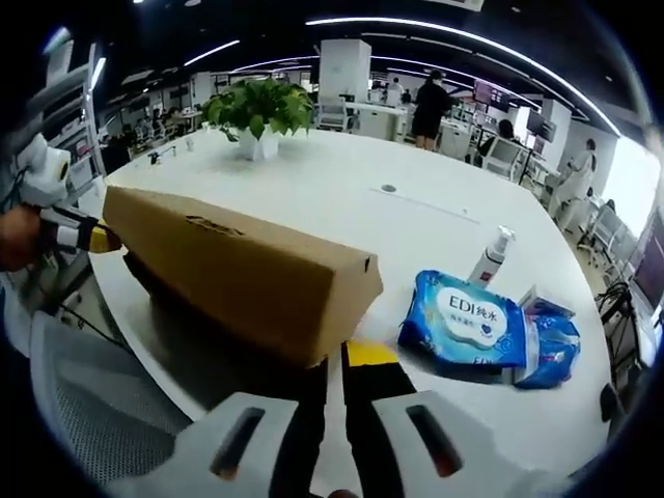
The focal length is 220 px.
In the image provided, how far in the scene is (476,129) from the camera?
2.34 m

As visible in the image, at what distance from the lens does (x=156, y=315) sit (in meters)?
0.23

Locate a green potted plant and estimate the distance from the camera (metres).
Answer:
(257, 114), 0.540 metres

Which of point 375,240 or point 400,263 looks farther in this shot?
point 375,240

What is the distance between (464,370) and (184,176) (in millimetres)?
884

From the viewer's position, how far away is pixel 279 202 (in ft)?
1.52

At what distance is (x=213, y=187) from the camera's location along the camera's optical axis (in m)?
0.53

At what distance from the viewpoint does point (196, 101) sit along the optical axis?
4382 mm

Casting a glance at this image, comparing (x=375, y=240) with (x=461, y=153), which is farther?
(x=461, y=153)

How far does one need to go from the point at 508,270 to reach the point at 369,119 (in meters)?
3.08

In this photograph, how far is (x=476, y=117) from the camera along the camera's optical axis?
2.28 metres

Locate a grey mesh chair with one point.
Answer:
(104, 414)

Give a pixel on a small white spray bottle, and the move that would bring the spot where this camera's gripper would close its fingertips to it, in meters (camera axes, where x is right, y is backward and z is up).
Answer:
(492, 254), offset (0.197, -0.103, 0.043)

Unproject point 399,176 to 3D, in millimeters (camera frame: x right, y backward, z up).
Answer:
(202, -615, 205)

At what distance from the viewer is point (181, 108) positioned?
165.12 inches

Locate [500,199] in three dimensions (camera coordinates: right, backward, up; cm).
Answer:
(58.3, -58.4, 15.8)

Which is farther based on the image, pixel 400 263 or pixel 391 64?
pixel 391 64

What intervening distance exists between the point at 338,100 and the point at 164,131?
4697 millimetres

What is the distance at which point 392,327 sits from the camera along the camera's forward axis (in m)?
0.25

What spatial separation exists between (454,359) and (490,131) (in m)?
3.26
